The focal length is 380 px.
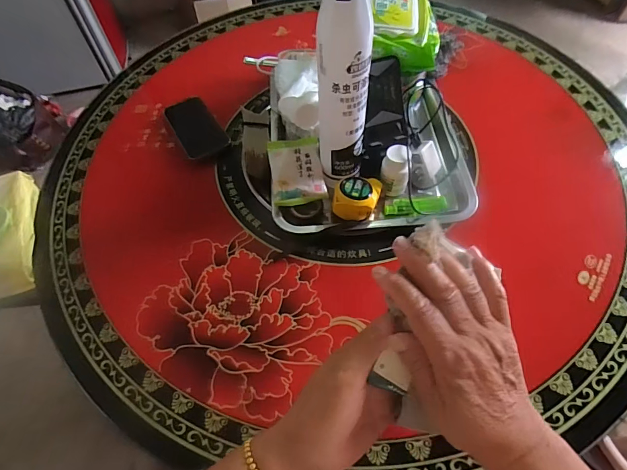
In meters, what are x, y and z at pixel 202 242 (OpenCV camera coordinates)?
(-0.157, 0.010, 0.534)

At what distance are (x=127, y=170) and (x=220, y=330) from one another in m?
0.32

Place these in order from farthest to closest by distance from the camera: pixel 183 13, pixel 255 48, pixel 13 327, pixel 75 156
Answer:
1. pixel 183 13
2. pixel 13 327
3. pixel 255 48
4. pixel 75 156

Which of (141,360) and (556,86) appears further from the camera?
(556,86)

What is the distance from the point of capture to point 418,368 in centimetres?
27.3

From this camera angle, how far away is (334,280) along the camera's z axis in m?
0.50

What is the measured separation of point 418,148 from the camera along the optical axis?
53.4cm

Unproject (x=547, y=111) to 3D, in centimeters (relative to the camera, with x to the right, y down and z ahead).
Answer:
(39.9, -21.0, 64.2)

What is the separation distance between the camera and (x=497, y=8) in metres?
2.02

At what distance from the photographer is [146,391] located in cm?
43.3

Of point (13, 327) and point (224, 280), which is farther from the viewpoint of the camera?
point (13, 327)

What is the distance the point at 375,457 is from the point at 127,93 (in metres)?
0.73

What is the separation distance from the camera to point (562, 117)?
2.075ft

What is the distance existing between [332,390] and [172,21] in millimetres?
2185

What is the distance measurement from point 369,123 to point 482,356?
1.199ft

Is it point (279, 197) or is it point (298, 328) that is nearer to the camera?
point (298, 328)

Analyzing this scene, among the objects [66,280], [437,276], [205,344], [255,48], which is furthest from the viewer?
[255,48]

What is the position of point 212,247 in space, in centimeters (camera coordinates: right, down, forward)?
(-14.2, 1.8, 52.8)

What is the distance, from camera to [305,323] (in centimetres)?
46.8

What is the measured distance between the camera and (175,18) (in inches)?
76.09

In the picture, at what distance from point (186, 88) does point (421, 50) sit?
41.0cm

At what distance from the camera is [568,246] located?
518mm

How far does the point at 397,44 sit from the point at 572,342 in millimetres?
435
